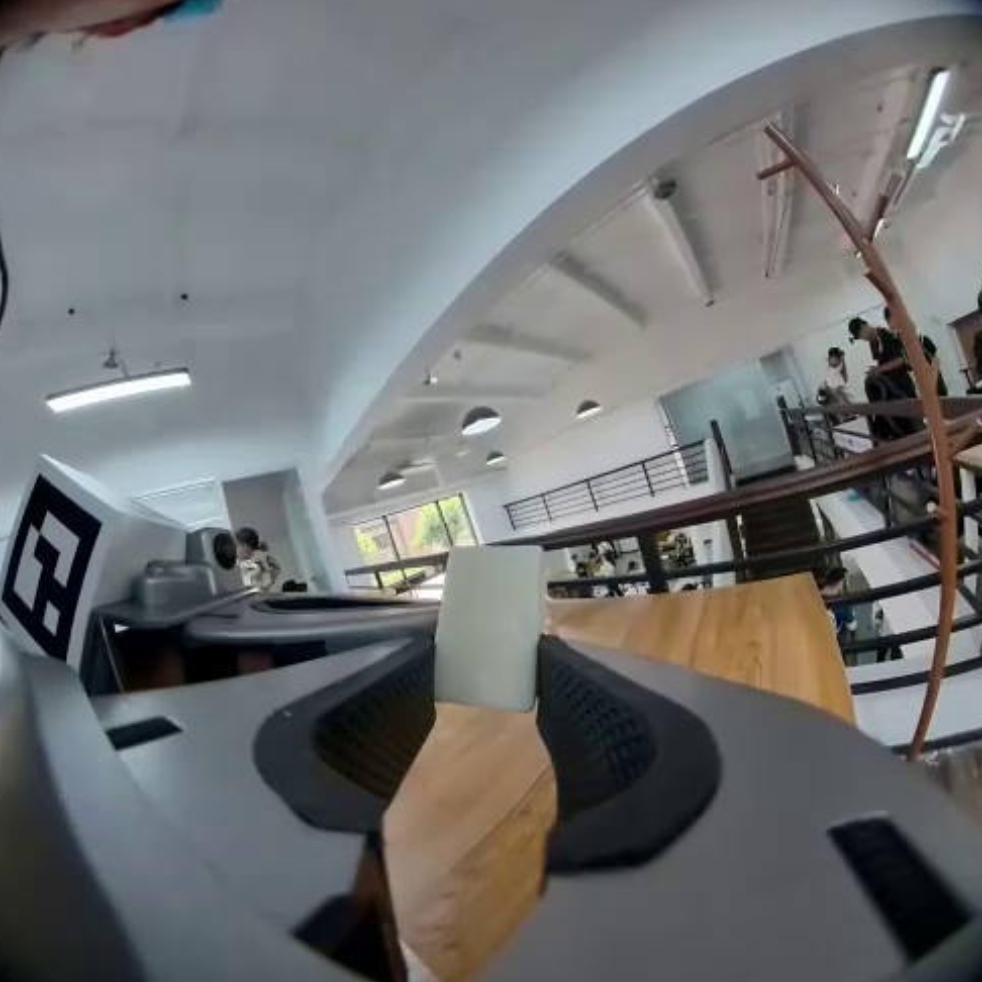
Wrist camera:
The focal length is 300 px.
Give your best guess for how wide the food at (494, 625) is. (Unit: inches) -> roughly 1.4 inches
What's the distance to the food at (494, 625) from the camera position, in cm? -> roughly 10.0 centimeters
